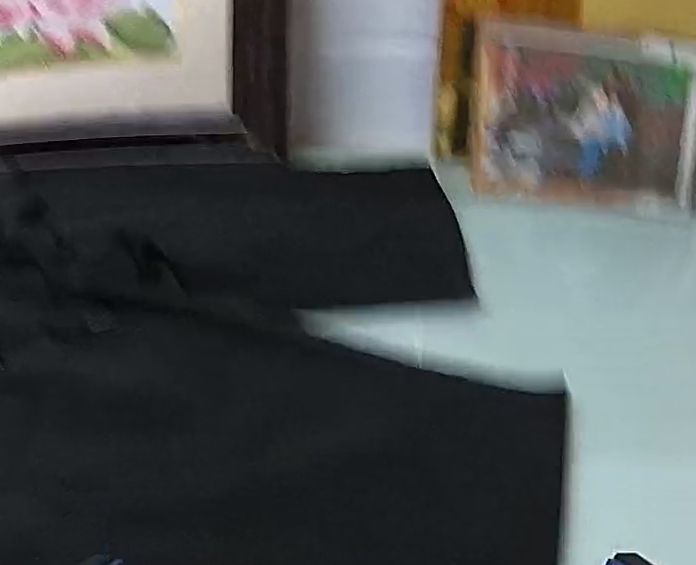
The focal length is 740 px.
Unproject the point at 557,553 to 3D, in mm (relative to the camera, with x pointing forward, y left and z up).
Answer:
(274, -85, -107)

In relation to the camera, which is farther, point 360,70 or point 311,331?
point 360,70

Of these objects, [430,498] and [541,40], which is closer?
[430,498]

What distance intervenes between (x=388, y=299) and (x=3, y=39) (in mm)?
472

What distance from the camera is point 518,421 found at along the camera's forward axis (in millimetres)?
342

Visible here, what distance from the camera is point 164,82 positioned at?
64.1 centimetres

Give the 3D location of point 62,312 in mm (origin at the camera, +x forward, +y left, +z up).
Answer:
(409, 167, -14)

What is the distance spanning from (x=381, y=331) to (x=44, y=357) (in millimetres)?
191

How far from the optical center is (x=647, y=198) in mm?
591

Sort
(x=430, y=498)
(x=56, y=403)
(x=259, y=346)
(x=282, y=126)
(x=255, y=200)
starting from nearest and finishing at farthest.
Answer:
(x=430, y=498) < (x=56, y=403) < (x=259, y=346) < (x=255, y=200) < (x=282, y=126)

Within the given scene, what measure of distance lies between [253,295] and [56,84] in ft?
1.186

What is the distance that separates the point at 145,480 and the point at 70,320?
14.1cm

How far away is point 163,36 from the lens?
63.0 cm

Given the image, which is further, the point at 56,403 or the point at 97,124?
the point at 97,124

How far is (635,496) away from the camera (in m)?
0.306

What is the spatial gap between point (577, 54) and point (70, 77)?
447 mm

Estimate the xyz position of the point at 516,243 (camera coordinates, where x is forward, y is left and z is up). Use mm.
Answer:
(532, -123, 30)

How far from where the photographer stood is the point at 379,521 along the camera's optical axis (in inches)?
11.23

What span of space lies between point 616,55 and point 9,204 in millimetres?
490

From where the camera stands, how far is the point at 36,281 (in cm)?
43.6

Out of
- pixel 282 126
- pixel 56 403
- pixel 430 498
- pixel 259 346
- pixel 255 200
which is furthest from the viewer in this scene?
pixel 282 126

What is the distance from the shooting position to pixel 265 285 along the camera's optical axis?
0.446 metres

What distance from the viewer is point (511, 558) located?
27.1 cm
